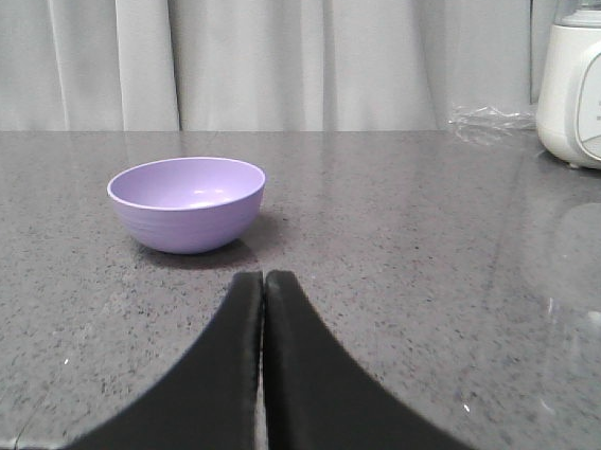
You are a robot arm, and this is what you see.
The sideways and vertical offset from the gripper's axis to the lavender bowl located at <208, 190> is 4.9 centimetres left and 11.8 centimetres down.
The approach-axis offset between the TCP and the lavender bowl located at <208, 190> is 36.3 centimetres.
